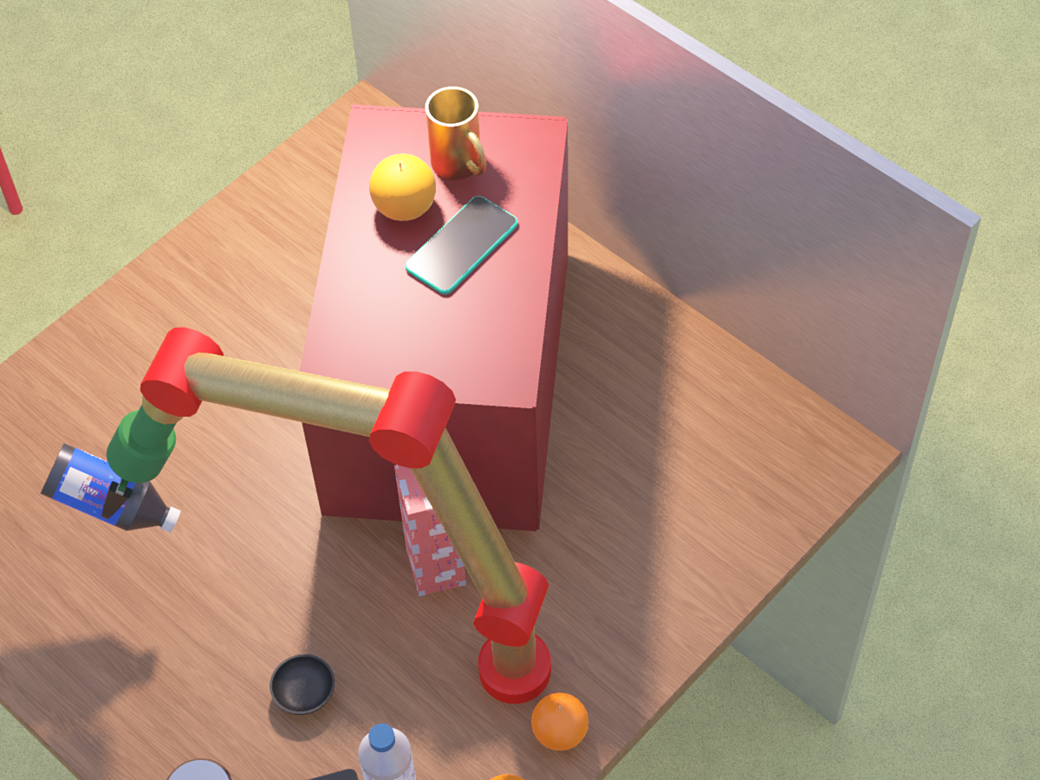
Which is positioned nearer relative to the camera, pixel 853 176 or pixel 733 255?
pixel 853 176

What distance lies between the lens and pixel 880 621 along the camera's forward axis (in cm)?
340.1

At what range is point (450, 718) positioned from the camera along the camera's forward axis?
2.38m

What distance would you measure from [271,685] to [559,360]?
619 mm

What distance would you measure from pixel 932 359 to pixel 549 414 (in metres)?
0.51

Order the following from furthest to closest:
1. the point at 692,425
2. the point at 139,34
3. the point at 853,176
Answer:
the point at 139,34 > the point at 692,425 > the point at 853,176

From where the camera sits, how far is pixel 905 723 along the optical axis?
129.64 inches

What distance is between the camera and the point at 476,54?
8.815 ft

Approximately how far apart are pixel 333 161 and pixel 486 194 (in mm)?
492

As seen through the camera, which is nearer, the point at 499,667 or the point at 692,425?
the point at 499,667

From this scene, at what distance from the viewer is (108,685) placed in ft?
7.91

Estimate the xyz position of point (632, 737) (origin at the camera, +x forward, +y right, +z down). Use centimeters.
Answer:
(235.7, 13.7, 42.6)

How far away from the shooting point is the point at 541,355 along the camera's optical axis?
2322 millimetres

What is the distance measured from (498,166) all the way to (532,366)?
317 mm

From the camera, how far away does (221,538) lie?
252.6cm

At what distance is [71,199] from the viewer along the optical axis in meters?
3.98

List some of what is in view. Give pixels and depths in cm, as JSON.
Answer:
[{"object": "mug", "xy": [454, 134], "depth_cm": 240.6}, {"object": "bottle", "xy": [386, 755], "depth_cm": 221.3}]

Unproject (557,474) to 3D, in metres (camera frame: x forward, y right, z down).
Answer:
(2.570, 0.050, 0.113)
